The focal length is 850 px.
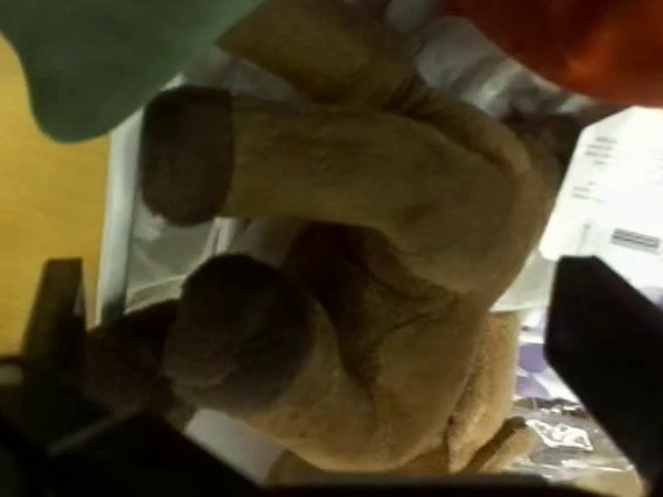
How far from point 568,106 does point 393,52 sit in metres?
0.046

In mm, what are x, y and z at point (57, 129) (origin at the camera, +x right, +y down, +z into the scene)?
(-51, -22, 154)

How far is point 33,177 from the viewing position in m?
0.339

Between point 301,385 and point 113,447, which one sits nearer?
point 113,447

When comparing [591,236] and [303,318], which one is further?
[591,236]

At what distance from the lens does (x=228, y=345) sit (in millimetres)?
168

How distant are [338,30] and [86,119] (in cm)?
7.7

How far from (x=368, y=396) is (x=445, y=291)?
0.031 m

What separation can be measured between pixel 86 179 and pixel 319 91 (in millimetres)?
165

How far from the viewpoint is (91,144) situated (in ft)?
1.113

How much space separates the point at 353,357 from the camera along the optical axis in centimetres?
20.9

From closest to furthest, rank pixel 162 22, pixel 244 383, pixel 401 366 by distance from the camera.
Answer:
1. pixel 162 22
2. pixel 244 383
3. pixel 401 366

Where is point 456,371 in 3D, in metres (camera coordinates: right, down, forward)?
(0.029, 0.029, 0.216)

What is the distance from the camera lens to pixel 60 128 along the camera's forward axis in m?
0.154

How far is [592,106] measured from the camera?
0.743 ft

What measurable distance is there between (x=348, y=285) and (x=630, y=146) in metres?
0.078

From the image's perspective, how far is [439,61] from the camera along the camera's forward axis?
226 millimetres

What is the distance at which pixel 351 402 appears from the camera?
0.200 metres

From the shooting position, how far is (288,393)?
0.175m

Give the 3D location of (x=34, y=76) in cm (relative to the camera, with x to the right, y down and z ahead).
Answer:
(-5.5, -3.2, 15.0)

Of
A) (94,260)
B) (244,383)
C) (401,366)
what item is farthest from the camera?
(94,260)

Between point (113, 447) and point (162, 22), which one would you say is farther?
point (162, 22)

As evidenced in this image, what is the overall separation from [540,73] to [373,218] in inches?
1.82
